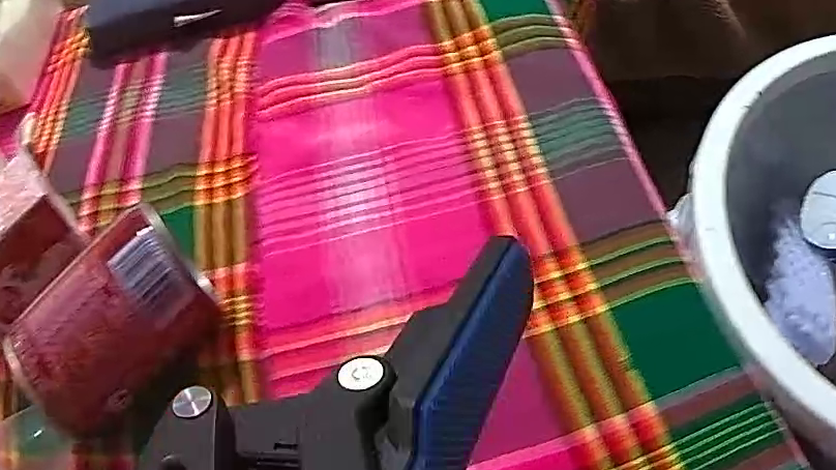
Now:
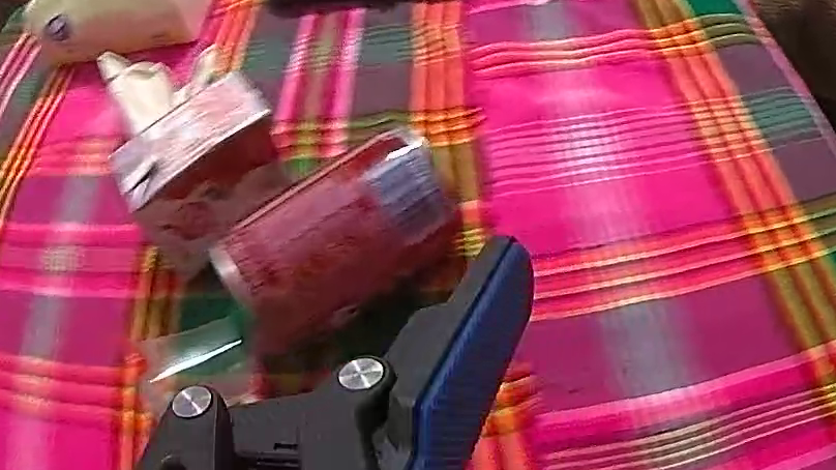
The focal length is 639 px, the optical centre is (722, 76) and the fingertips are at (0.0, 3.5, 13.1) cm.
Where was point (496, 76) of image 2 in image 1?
[275, 116]
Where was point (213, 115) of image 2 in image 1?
[4, 200]
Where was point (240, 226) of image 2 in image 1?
[20, 317]
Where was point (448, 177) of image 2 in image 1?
[220, 238]
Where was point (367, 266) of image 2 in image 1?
[123, 354]
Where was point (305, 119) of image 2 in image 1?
[108, 182]
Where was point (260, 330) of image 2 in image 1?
[51, 420]
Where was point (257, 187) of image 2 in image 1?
[58, 265]
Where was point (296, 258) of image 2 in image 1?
[61, 350]
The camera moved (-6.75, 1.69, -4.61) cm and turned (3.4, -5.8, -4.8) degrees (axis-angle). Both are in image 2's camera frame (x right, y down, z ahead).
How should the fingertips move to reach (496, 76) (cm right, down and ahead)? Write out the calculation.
In image 1: (275, 116)
Lens distortion: too large to triangulate
Estimated depth ≈ 30.5 cm
Right of the camera ≈ -11.3 cm
Down from the camera ≈ 0.0 cm
Offset = (right, down, depth) - fingertips = (-11.3, 0.0, 30.5) - (0.0, 3.5, 13.1) = (-11.3, -3.5, 17.4) cm
If I closed now, would that point be between the fingertips? no
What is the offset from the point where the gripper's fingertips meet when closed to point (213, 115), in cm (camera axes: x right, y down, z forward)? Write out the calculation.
In image 1: (4, 200)
Lens distortion: too large to triangulate
Estimated depth ≈ 18.7 cm
Right of the camera ≈ -19.5 cm
Down from the camera ≈ 1.5 cm
Offset = (right, down, depth) - fingertips = (-19.5, 1.5, 18.7) - (0.0, 3.5, 13.1) = (-19.5, -2.0, 5.6) cm
If I closed now, would that point be between the fingertips? no
